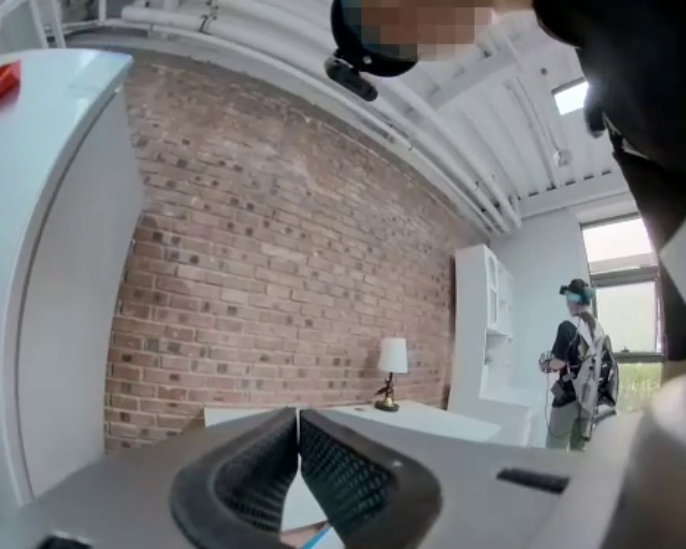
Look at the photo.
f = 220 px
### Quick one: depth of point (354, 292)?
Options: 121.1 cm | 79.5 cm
121.1 cm

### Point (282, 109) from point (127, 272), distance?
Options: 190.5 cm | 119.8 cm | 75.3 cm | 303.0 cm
119.8 cm

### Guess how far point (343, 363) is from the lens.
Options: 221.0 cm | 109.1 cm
109.1 cm

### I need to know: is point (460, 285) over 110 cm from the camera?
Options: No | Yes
Yes

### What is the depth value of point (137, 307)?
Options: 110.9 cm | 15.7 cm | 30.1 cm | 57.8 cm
57.8 cm

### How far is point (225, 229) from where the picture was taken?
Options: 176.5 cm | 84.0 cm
84.0 cm

